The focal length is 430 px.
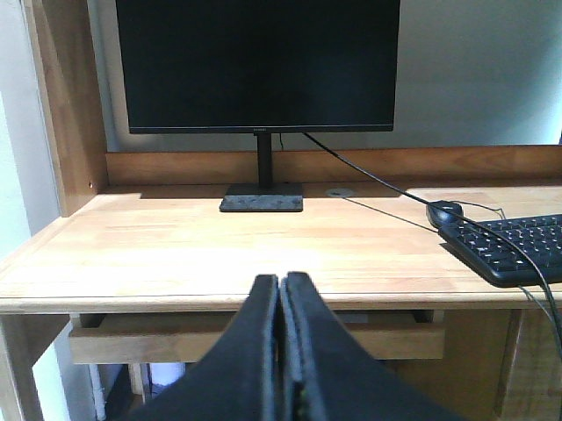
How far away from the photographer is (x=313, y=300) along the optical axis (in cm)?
9.8

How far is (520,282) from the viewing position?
60.0 cm

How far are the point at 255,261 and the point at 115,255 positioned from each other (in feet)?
0.744

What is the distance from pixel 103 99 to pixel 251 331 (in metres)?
1.083

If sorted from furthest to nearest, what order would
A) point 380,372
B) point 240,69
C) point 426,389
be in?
point 240,69, point 426,389, point 380,372

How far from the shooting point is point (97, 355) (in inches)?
24.51

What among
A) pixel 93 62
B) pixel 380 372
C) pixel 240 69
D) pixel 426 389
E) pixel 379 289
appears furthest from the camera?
pixel 93 62

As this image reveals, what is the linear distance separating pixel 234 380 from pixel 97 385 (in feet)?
4.092

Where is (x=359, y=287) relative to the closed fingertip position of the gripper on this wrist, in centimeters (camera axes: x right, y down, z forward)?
(10.7, 9.7, 48.6)

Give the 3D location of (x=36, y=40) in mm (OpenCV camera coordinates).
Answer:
(-424, -268, 759)

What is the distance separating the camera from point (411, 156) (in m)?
1.070

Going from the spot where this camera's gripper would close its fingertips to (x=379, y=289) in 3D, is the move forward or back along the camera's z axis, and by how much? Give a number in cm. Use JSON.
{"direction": "forward", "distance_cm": 48.0}

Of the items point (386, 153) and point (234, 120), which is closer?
point (234, 120)

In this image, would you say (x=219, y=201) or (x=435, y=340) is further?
(x=219, y=201)

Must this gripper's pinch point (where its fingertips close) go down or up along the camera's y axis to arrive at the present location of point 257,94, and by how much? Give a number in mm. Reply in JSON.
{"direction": "up", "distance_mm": 232}

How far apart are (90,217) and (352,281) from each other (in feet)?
1.770

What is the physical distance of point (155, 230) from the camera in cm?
80.1

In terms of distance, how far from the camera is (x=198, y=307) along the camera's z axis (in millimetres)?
588

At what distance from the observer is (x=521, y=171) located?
1.082m

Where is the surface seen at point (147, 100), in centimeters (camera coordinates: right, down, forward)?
(-26.8, -19.0, 86.9)

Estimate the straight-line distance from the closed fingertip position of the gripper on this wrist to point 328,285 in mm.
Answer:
506

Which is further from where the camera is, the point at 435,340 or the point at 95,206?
the point at 95,206

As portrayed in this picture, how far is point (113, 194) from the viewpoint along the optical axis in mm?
1008

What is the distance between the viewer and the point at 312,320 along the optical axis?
8.9 cm

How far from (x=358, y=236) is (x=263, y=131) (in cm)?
29.6

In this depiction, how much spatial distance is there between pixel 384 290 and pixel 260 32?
0.529 meters

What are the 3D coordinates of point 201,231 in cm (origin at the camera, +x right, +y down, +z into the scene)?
(-14.7, 6.5, 79.6)
